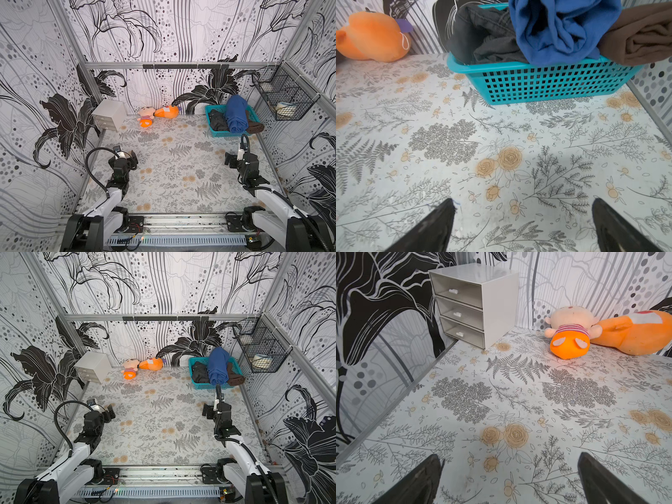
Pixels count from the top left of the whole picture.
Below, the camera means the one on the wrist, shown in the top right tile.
Compared with the jaws, is the pants at (559, 27) on the left or the right?
Right for the pants at (559, 27).
What forward advance puts the fingertips level with the pants at (559, 27)? No need to be exact.
13 centimeters in the pointing direction.
Estimate the vertical offset, in the end effector's frame, from the end-effector axis to the pants at (559, 27). No need to be exact.
You need 11 centimeters up.
